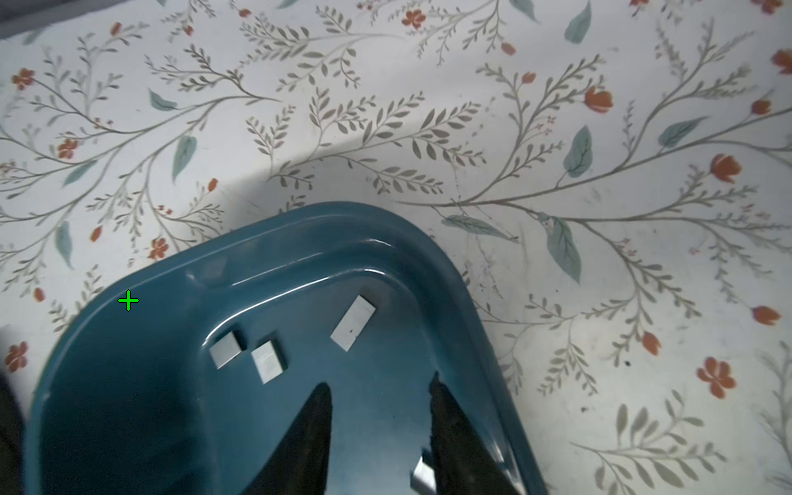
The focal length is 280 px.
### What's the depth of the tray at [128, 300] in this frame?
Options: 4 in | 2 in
4 in

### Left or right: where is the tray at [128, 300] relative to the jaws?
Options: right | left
left

